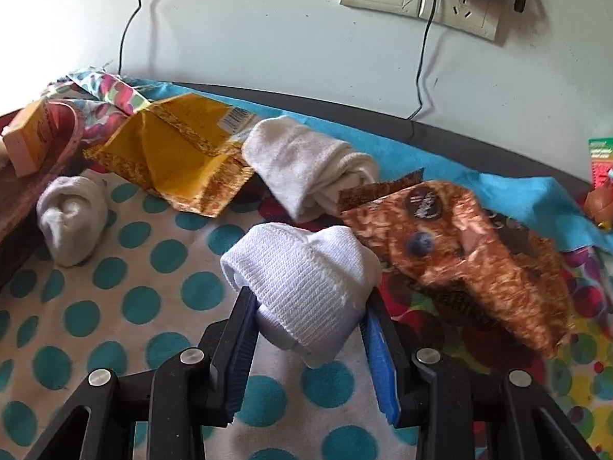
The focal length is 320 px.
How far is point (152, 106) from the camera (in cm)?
21.1
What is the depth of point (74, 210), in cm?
14.8
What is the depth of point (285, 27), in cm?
31.9
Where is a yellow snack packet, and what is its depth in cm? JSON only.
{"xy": [180, 147], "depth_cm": 21.4}
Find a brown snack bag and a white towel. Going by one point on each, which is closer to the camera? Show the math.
Brown snack bag: at (433, 231), depth ≈ 14.1 cm
White towel: at (304, 165), depth ≈ 17.0 cm
Depths: 14.1 < 17.0
Closer: brown snack bag
